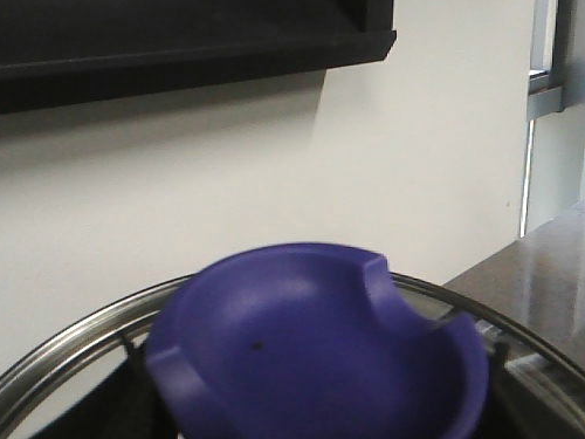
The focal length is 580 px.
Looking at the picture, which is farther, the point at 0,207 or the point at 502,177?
the point at 502,177

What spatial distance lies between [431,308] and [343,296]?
0.258ft

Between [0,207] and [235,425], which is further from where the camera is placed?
[0,207]

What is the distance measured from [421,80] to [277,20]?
257mm

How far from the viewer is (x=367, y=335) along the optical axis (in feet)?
0.404

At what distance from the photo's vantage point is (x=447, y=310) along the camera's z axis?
19.8cm

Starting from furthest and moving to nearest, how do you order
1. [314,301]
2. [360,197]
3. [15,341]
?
[360,197] → [15,341] → [314,301]

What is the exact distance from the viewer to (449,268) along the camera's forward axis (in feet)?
2.399

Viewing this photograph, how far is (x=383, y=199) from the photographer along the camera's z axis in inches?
23.56

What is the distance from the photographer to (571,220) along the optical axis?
887 millimetres

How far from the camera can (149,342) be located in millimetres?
103

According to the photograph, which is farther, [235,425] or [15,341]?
[15,341]

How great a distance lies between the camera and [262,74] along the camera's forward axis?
0.369 m

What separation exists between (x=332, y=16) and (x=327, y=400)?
0.353m

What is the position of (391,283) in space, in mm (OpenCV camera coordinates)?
(23, 15, 133)

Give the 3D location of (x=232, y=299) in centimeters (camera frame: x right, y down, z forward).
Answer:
(-1.3, 1.8, 12.9)

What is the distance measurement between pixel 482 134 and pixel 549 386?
2.150 ft

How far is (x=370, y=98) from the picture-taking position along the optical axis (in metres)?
0.544

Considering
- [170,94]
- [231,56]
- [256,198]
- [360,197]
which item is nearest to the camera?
[231,56]

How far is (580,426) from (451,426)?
0.025 m

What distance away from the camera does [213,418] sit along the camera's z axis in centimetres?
9.8

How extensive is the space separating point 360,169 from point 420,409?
46.4 cm

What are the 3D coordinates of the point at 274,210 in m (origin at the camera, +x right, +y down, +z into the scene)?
(-0.016, -0.008, 0.495)
